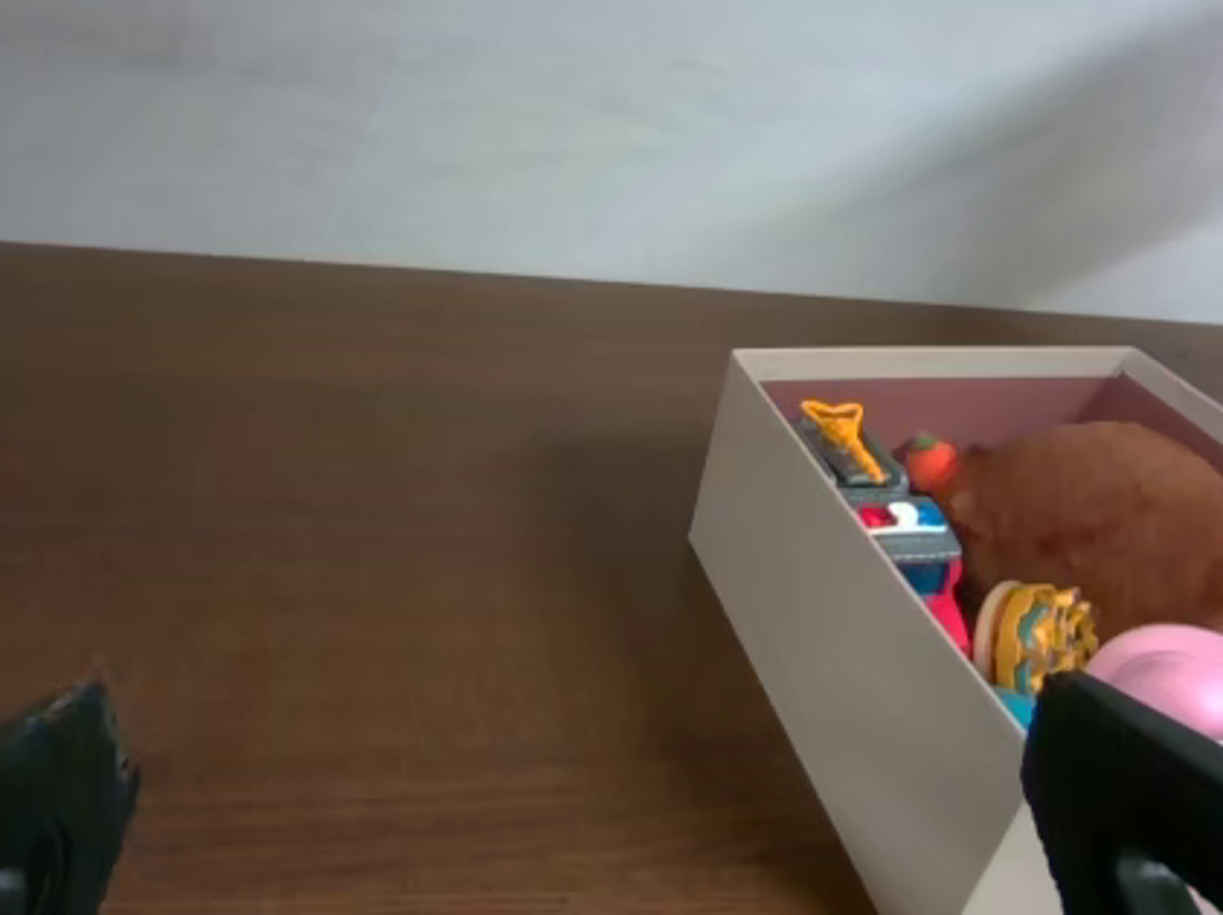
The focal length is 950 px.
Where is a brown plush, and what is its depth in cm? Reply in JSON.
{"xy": [1090, 506], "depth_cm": 33.5}
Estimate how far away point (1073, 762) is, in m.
0.088
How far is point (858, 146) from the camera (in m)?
0.611
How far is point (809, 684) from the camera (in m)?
0.302
